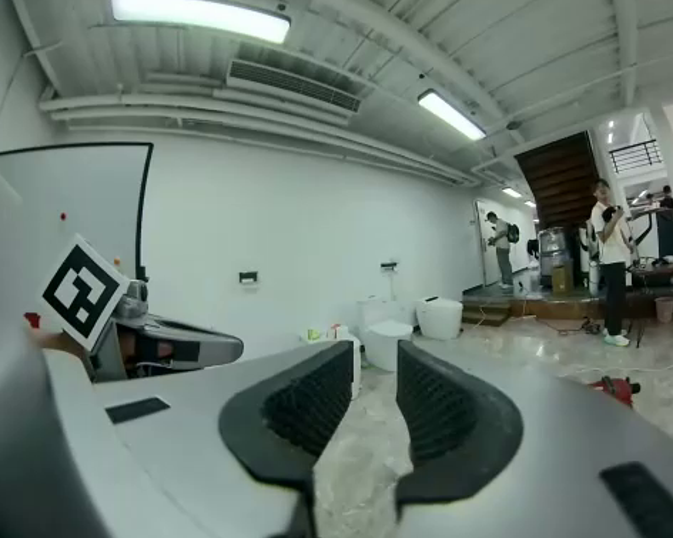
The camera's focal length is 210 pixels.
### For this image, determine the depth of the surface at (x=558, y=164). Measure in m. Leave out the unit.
2.346

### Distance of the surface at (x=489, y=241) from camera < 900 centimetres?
yes

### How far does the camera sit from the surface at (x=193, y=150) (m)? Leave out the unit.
1.899

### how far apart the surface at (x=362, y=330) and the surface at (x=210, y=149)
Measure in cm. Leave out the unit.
260.4

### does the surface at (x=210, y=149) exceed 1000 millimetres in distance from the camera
yes

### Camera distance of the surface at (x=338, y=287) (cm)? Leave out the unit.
265.2

